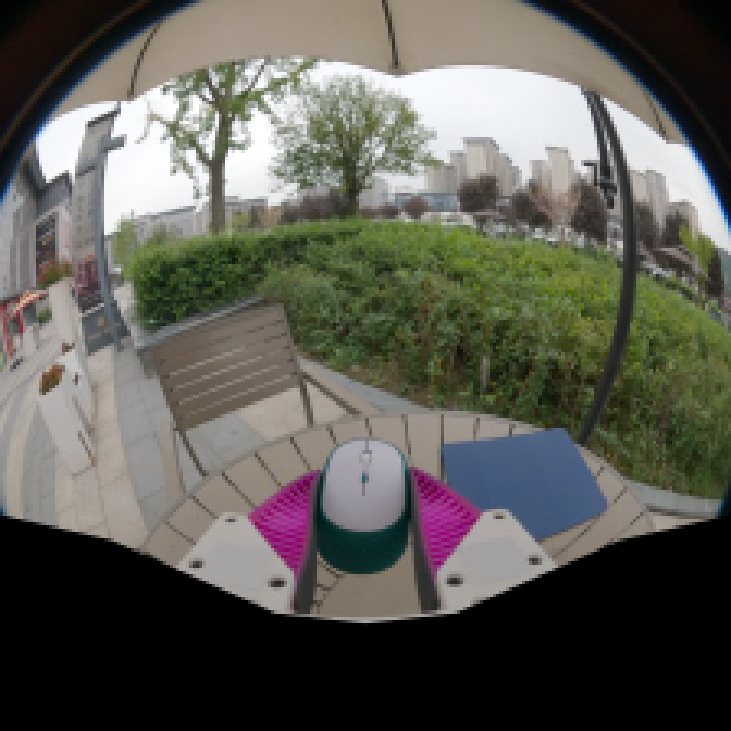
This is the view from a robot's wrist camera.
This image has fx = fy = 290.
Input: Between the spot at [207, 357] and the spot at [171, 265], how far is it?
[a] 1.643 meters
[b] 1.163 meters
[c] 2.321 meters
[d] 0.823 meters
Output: c
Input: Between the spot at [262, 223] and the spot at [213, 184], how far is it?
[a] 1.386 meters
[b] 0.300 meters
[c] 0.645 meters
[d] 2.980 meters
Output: a
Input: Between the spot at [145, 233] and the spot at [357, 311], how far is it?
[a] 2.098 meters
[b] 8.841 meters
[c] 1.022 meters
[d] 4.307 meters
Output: d
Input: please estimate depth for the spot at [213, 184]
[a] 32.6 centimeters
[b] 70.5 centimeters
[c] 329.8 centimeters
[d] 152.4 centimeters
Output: c
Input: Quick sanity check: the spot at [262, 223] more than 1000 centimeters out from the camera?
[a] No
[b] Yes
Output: a
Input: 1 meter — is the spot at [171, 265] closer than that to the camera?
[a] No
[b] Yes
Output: a
